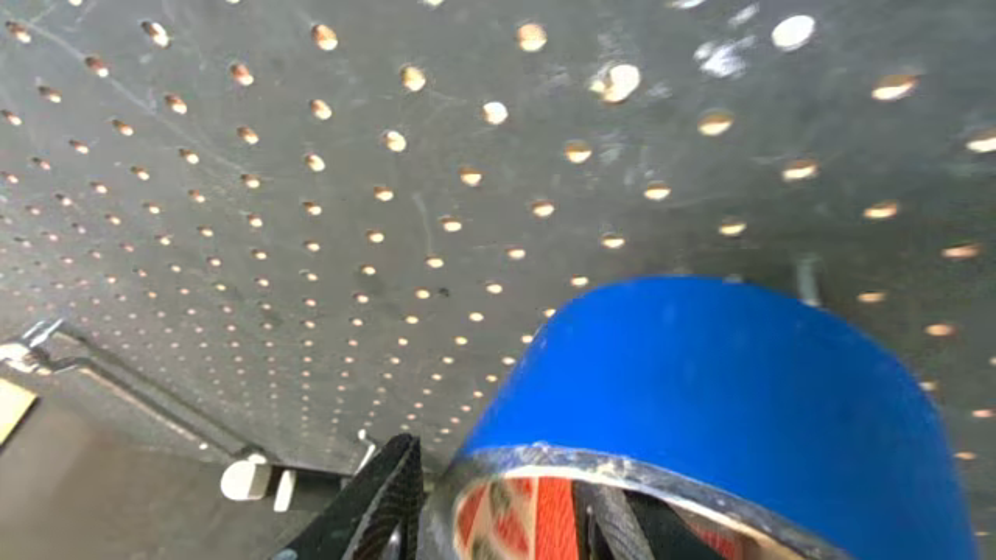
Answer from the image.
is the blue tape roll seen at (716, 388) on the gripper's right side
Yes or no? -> Yes
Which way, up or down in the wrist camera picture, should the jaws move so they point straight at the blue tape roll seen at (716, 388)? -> Up
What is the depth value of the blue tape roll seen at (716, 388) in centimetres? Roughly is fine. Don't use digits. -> Seven centimetres
